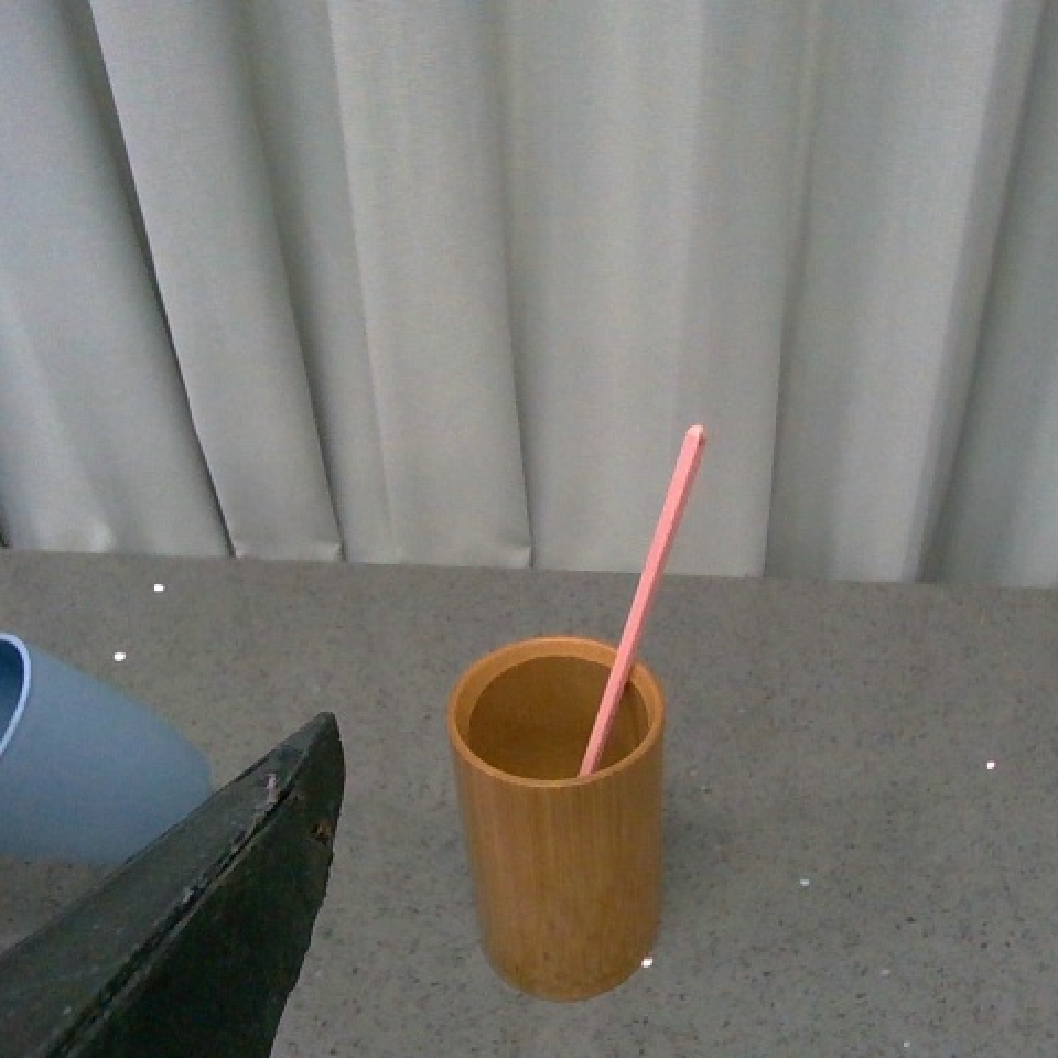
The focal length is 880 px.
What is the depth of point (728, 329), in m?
0.546
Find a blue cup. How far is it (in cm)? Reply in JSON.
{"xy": [67, 772], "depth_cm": 32.4}
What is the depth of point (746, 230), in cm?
51.7
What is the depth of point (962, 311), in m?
0.544
